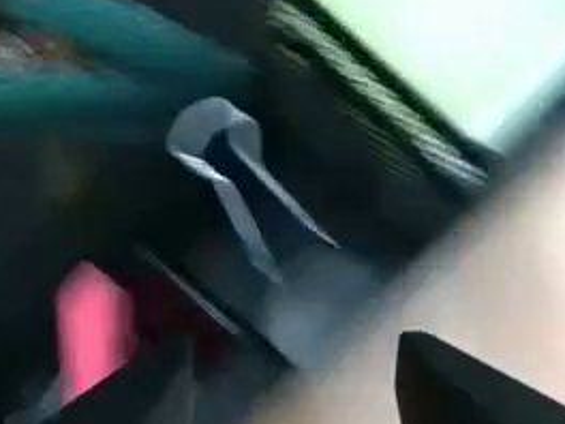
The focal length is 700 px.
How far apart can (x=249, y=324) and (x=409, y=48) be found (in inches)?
3.14

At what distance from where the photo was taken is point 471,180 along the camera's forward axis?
167 mm

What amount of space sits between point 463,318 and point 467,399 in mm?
84

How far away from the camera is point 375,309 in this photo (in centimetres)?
16.3

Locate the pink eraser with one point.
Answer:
[93, 324]

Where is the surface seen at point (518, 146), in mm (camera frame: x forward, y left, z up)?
(170, -56, 15)

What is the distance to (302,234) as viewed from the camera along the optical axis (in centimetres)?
16.8

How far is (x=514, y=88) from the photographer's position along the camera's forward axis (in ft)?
0.565

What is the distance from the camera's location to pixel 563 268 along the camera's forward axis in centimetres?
16.7

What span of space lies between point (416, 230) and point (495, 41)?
5.2cm

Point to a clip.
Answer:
(212, 127)

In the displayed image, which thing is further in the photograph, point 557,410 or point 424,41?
point 424,41

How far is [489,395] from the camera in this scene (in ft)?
0.269

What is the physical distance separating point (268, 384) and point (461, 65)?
0.091 meters

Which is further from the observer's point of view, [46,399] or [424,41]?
[424,41]

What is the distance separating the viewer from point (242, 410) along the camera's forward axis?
0.503ft

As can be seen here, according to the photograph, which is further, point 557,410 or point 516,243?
point 516,243

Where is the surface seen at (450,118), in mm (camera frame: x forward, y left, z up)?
(170, -40, 22)

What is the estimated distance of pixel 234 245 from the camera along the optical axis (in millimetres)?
166
